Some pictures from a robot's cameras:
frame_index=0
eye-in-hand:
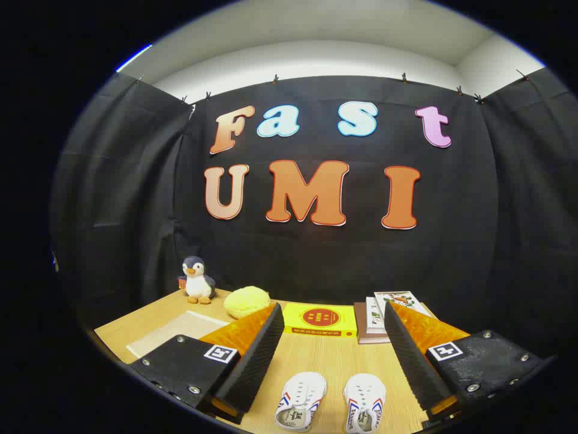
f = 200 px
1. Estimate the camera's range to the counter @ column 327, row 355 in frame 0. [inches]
approx. 16.2 in
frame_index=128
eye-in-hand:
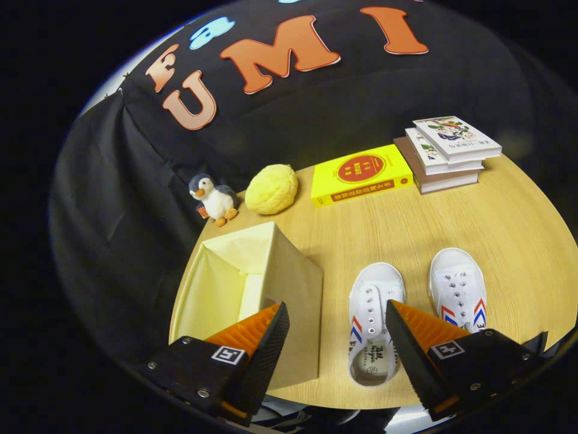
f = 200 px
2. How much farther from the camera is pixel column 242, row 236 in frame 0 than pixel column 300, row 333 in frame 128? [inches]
29.7 in
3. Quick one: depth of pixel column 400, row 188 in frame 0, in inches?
approx. 29.7 in
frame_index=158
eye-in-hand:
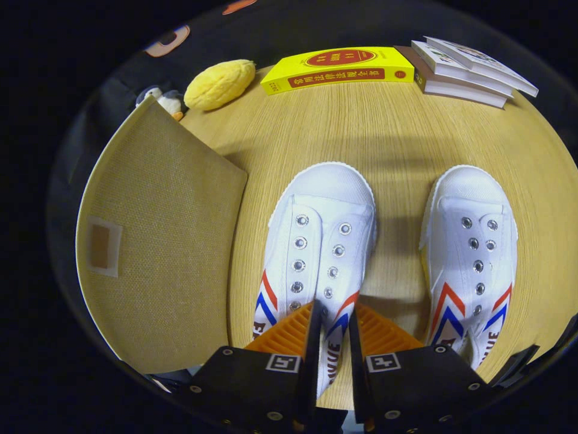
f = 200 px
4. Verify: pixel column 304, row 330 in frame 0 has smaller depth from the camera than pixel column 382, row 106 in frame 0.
yes
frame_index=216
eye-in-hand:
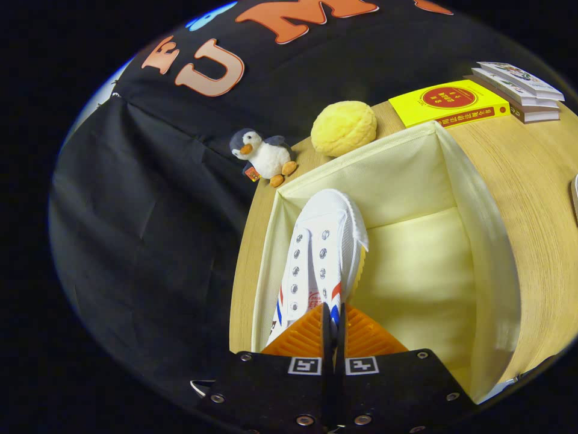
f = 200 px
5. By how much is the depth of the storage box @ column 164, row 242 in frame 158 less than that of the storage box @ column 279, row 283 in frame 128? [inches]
3.7 in
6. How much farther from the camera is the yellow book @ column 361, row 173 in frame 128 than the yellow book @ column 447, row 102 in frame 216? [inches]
8.9 in
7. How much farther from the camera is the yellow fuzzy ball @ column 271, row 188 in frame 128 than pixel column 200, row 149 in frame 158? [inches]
14.1 in
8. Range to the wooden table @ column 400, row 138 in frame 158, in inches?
approx. 7.2 in
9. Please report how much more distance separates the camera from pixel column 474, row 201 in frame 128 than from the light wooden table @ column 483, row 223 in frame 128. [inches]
approx. 1.6 in
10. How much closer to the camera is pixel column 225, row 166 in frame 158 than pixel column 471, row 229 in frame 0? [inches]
15.5 in
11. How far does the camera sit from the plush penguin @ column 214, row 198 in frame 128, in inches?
approx. 27.3 in
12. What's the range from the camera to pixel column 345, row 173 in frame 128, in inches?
approx. 20.2 in
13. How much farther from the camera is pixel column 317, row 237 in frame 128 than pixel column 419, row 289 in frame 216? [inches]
9.9 in
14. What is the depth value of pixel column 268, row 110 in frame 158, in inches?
approx. 11.9 in
